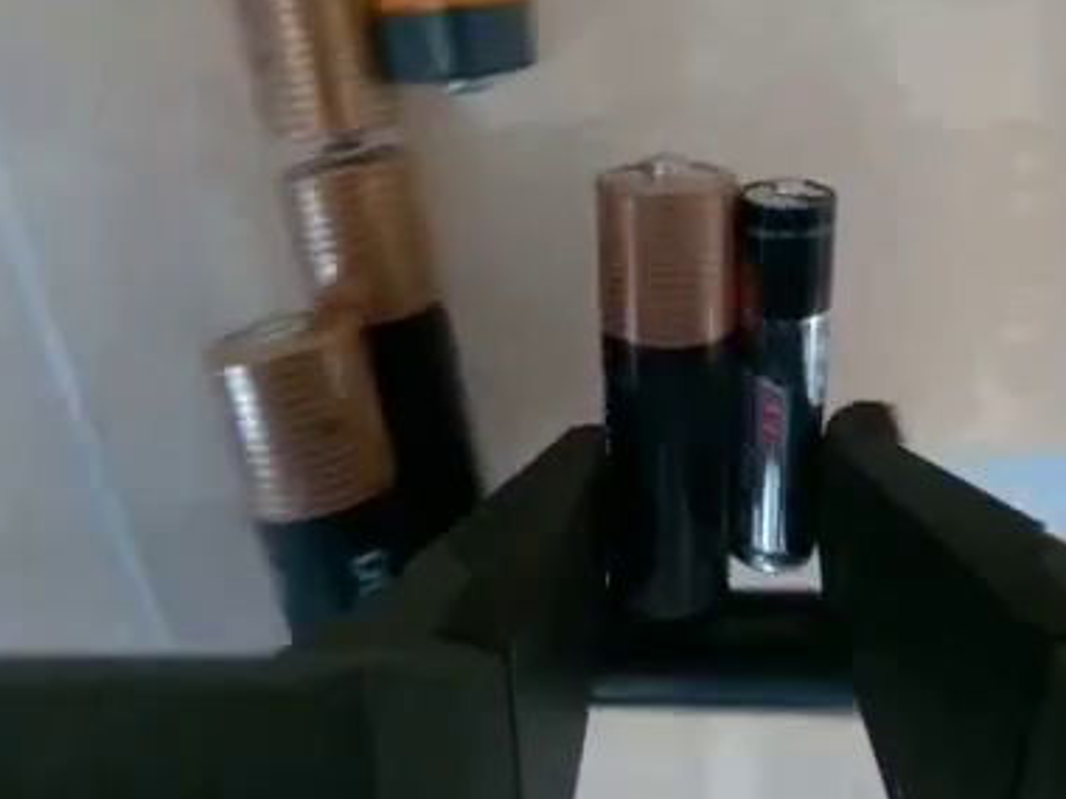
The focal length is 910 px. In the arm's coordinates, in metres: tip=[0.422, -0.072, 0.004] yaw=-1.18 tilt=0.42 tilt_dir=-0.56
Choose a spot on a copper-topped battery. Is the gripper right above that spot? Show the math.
Copper-topped battery: at (663, 349)
Spot straight below the gripper: (713, 474)
Error right in the image ≈ -0.013 m
Error up in the image ≈ 0.018 m
Image right, in the arm's axes = (cos(yaw), sin(yaw)) = (cos(-1.18), sin(-1.18)) = (0.381, -0.925)
Image up, in the arm's axes = (-sin(yaw), cos(yaw)) = (0.925, 0.381)
Move = error right × image right + error up × image up = -0.013 × (0.381, -0.925) + 0.018 × (0.925, 0.381) = (0.012, 0.019) m
Goal = tip + move = (0.422, -0.072) + (0.012, 0.019) = (0.434, -0.053) m
Length of the move = √(0.012² + 0.019²) = 0.022 m
Lined up (within 0.02 m)? 0.022 ≥ 0.02, so no
